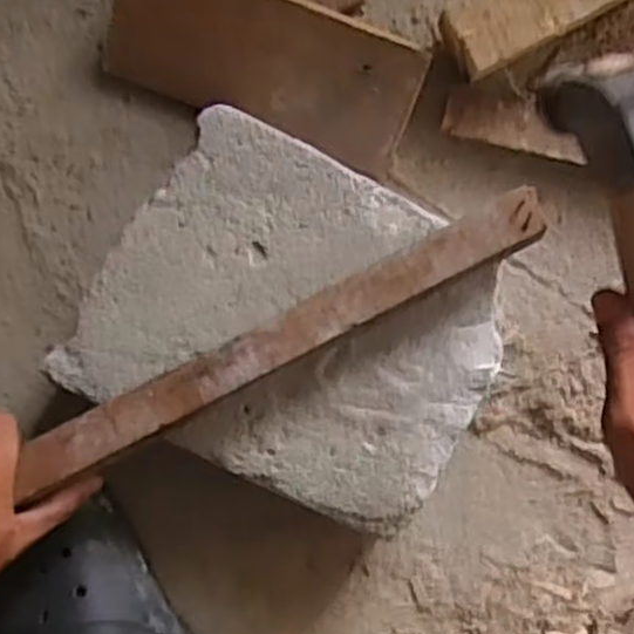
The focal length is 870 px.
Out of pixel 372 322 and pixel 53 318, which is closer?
pixel 372 322

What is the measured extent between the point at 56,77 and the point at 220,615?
0.393 m

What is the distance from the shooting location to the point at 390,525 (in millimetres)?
543

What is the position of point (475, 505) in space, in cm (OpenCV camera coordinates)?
(11.3, 13.5, 61.1)

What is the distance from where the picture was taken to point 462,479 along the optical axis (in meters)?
0.610

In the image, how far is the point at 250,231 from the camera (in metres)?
0.539

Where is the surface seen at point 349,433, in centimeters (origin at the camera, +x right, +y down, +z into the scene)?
(2.1, 7.2, 53.8)

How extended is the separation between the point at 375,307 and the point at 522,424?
0.552ft

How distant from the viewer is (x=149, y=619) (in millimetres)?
557

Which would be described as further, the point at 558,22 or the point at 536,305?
the point at 536,305

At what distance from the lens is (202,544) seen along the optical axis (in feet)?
2.043

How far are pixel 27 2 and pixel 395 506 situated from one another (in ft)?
1.367

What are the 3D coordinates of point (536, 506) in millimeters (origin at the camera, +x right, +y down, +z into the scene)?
(157, 136, 608)

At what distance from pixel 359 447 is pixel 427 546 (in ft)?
0.403

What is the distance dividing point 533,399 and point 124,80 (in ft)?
1.162

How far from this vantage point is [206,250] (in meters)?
0.540

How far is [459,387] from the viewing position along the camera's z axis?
0.539 metres

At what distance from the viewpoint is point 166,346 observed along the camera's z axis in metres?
0.541

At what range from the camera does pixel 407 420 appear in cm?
53.6

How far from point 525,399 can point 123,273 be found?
0.285 meters

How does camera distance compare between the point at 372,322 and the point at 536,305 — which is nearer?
the point at 372,322
